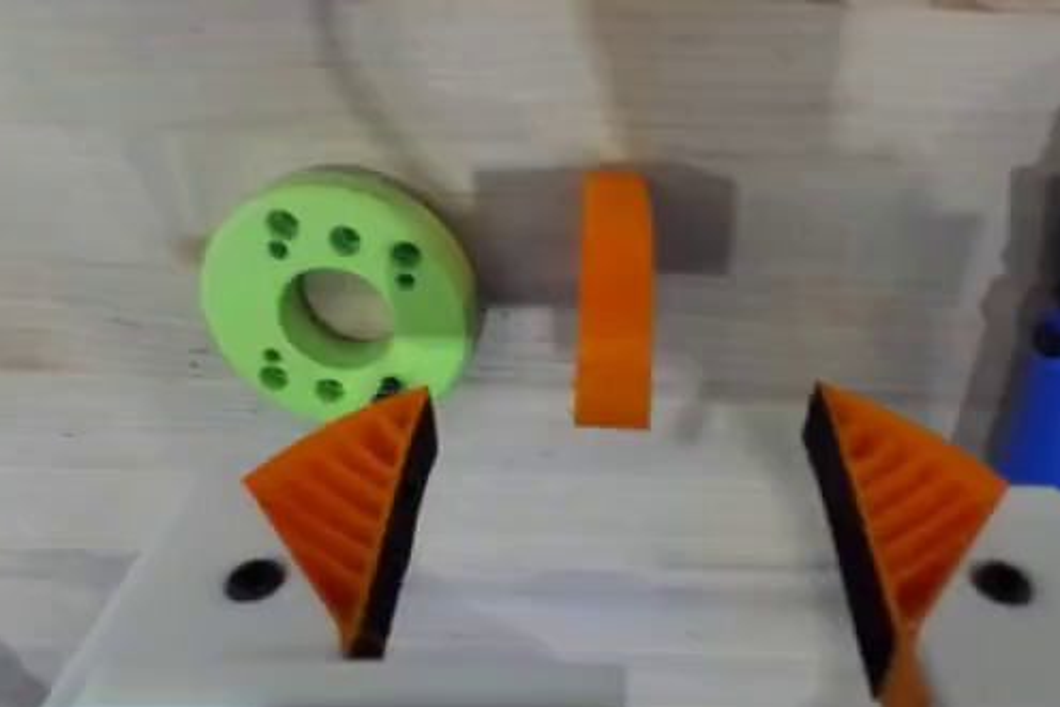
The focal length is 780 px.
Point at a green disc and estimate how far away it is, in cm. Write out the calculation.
Location: (335, 221)
Opposite edges: (206, 318), (467, 266)
Size in pixels = sqrt((467 - 206)**2 + (318 - 266)**2) = 266 px
Physical size ~ 8.9 cm
Distance from the camera = focal length * physical size / size in pixels = 780 * 8.9 / 266 = 26.1 cm
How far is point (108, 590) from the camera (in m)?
0.35
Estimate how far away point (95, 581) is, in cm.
35.1
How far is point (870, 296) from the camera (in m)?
0.28
